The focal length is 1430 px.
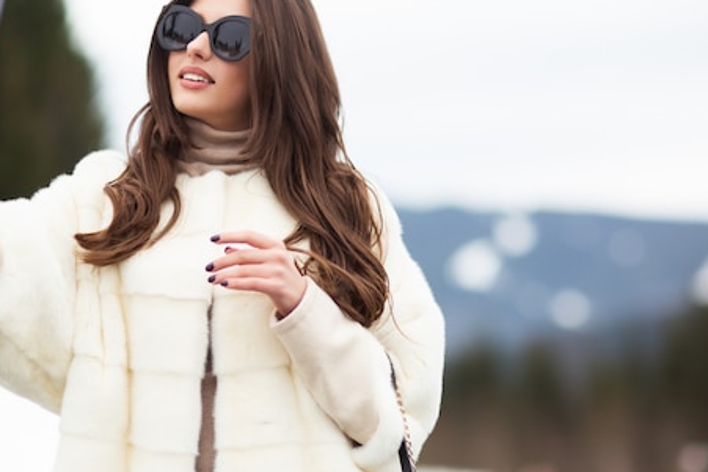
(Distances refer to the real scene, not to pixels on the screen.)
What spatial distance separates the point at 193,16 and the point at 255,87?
0.69ft

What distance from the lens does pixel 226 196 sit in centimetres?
327

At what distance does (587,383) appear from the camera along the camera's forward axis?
2258 inches

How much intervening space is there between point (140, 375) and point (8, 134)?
86.2 feet

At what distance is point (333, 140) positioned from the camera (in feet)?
11.1

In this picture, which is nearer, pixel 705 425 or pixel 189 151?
pixel 189 151

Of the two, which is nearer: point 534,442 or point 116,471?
point 116,471

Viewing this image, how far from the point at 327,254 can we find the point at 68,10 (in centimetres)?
3023

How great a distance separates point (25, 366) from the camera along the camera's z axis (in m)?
2.94

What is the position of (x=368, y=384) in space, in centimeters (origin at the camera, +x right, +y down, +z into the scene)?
(3, 32, 306)

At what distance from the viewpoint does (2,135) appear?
28.4m

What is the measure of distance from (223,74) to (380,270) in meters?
0.57

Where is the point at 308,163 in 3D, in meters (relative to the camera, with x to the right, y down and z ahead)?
(-0.11, -0.17, 3.31)

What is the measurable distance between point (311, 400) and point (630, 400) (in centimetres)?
5467

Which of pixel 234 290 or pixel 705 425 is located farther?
pixel 705 425

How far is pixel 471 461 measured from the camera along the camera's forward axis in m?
51.7

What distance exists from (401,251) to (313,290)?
42cm

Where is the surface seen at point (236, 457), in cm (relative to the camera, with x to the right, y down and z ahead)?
(-25, 46, 299)

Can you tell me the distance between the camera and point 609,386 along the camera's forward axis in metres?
57.0

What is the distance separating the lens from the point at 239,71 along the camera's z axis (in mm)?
3259

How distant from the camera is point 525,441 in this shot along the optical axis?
183 ft
